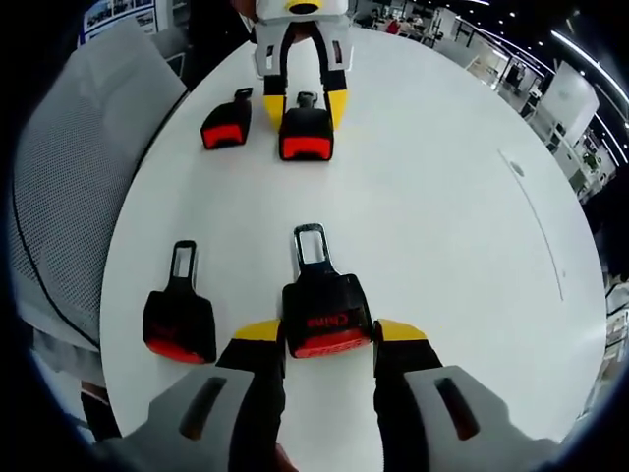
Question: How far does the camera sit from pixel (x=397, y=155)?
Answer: 22.6 cm.

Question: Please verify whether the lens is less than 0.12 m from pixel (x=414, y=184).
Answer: No.

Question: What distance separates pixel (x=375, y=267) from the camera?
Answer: 15.8 cm.

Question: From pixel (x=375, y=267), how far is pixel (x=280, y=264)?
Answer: 7.3 cm.

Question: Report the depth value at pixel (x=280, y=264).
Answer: 15.2 cm.

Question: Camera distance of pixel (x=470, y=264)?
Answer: 16.8 cm.

